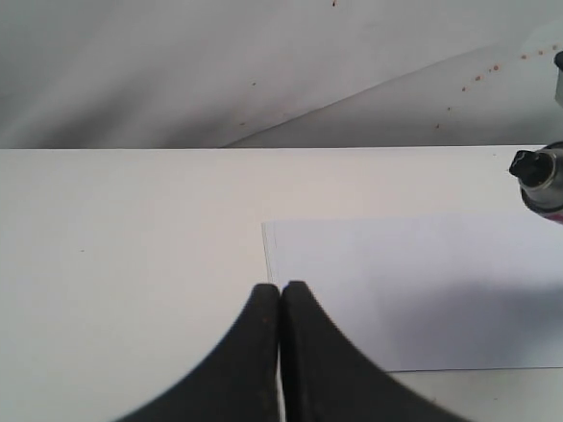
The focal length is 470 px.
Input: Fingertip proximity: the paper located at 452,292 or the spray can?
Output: the spray can
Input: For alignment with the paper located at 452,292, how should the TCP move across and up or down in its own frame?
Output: right: 168 mm, down: 164 mm
